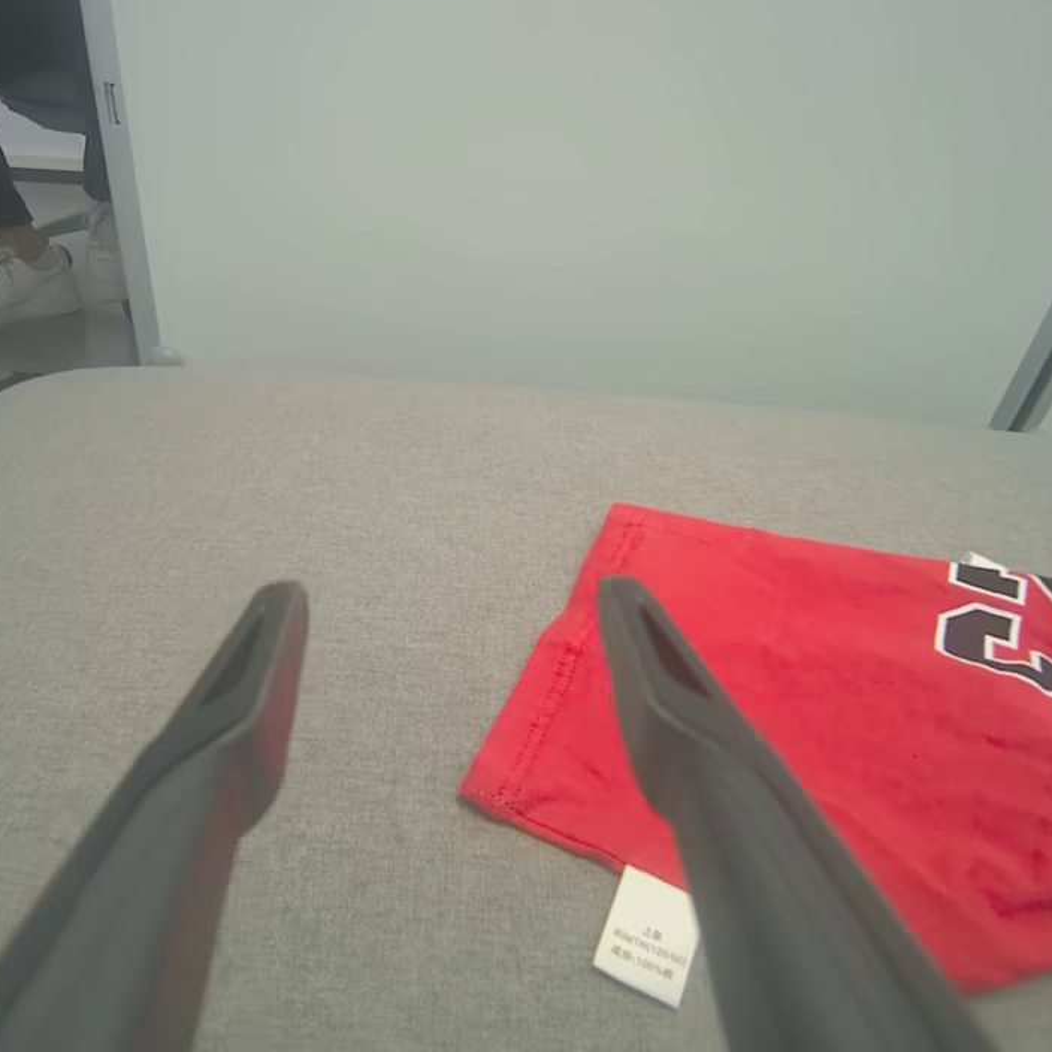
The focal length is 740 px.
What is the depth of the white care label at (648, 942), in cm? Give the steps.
True span ≈ 3.0 cm
Endpoints: (633, 986), (670, 885)
Span in the image = √((670 - 633)² + (986 - 885)²) = 108 px
Distance from the camera = focal length × true span / span in the image = 740 × 3.0 / 108 = 20.6 cm
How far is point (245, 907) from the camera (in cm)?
21.3
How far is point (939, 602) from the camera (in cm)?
29.6
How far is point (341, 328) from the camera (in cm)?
81.5
